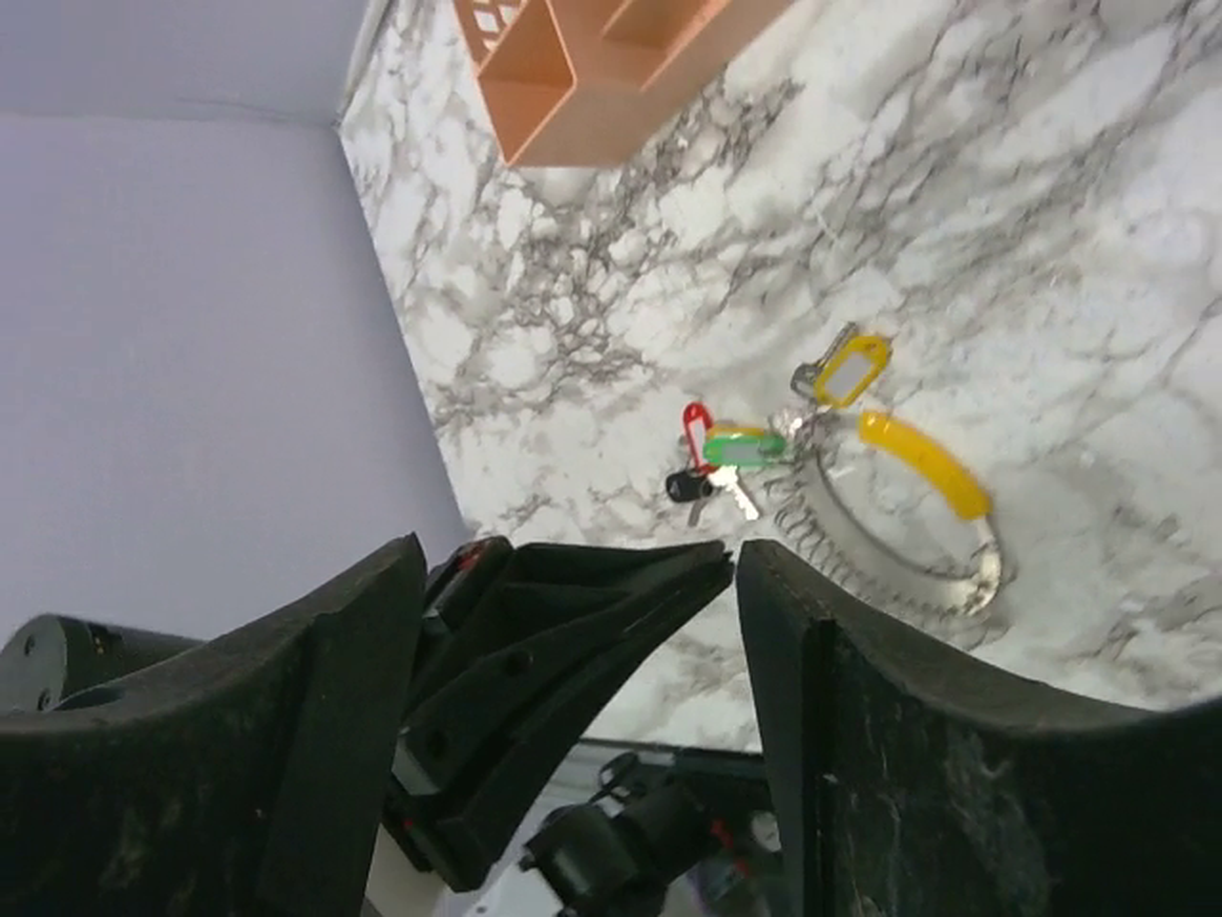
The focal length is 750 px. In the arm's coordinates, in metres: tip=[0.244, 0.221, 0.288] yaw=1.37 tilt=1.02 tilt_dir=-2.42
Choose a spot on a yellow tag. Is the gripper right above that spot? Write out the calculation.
Yellow tag: pixel (854, 362)
Spot straight below the gripper: (1109, 367)
Error right in the picture ≈ -0.121 m
Error up in the picture ≈ -0.017 m
Picture right, in the arm's axes = (cos(yaw), sin(yaw)) = (cos(1.37), sin(1.37)) = (0.199, 0.980)
Picture up, in the arm's axes = (-sin(yaw), cos(yaw)) = (-0.980, 0.199)
Move = error right · picture right + error up · picture up = -0.121 · (0.199, 0.980) + (-0.017) · (-0.980, 0.199) = (-0.007, -0.122) m
Target = tip + move = (0.244, 0.221) + (-0.007, -0.122) = (0.237, 0.099) m
Length of the move = √((-0.007)² + (-0.122)²) = 0.122 m
Lined up (within 0.02 m)? 0.122 ≥ 0.02, so no
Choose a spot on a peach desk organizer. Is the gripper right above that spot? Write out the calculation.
Peach desk organizer: pixel (579, 77)
Spot straight below the gripper: (1109, 367)
Error right in the picture ≈ -0.246 m
Error up in the picture ≈ 0.126 m
Picture right, in the arm's axes = (cos(yaw), sin(yaw)) = (cos(1.37), sin(1.37)) = (0.199, 0.980)
Picture up, in the arm's axes = (-sin(yaw), cos(yaw)) = (-0.980, 0.199)
Move = error right · picture right + error up · picture up = -0.246 · (0.199, 0.980) + 0.126 · (-0.980, 0.199) = (-0.172, -0.216) m
Target = tip + move = (0.244, 0.221) + (-0.172, -0.216) = (0.072, 0.005) m
Length of the move = √((-0.172)² + (-0.216)²) = 0.276 m
Lined up (within 0.02 m)? 0.276 ≥ 0.02, so no
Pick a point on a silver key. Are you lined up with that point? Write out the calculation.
Silver key: pixel (722, 478)
Spot straight below the gripper: (1109, 367)
Error right in the picture ≈ -0.209 m
Error up in the picture ≈ -0.110 m
Picture right, in the arm's axes = (cos(yaw), sin(yaw)) = (cos(1.37), sin(1.37)) = (0.199, 0.980)
Picture up, in the arm's axes = (-sin(yaw), cos(yaw)) = (-0.980, 0.199)
Move = error right · picture right + error up · picture up = -0.209 · (0.199, 0.980) + (-0.110) · (-0.980, 0.199) = (0.066, -0.227) m
Target = tip + move = (0.244, 0.221) + (0.066, -0.227) = (0.310, -0.006) m
Length of the move = √(0.066² + (-0.227)²) = 0.236 m
Lined up (within 0.02 m)? 0.236 ≥ 0.02, so no
